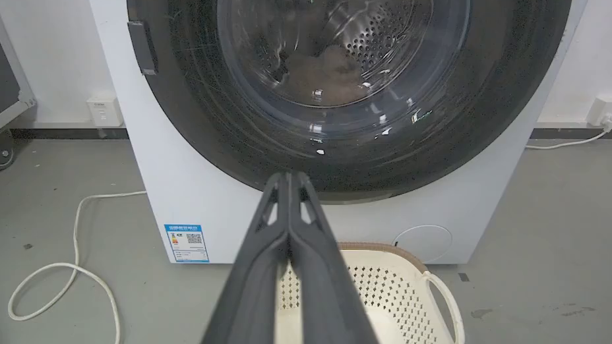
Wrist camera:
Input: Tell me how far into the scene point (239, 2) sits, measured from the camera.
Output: roughly 38.9 cm
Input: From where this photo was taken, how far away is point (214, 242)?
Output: roughly 61.4 cm
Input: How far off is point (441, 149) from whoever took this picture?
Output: roughly 43.6 cm
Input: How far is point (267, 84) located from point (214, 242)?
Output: roughly 32.6 cm
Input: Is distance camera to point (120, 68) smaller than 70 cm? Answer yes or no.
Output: yes
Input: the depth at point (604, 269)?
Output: roughly 69.9 cm
